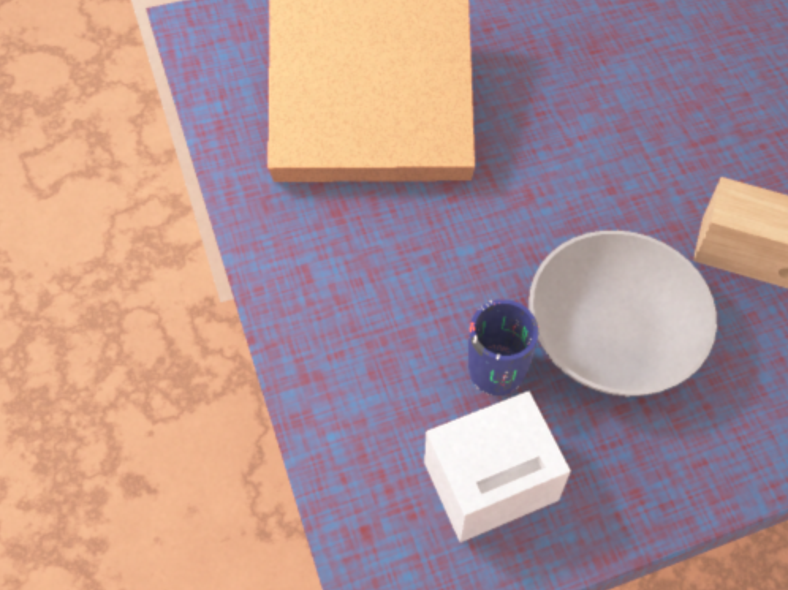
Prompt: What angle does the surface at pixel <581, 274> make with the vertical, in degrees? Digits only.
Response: 48

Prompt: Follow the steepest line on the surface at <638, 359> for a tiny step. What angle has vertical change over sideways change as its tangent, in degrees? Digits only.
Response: 2

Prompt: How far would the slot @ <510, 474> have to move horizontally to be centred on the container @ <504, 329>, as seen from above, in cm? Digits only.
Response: 10.3

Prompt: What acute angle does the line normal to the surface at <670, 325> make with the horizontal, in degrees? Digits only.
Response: 57

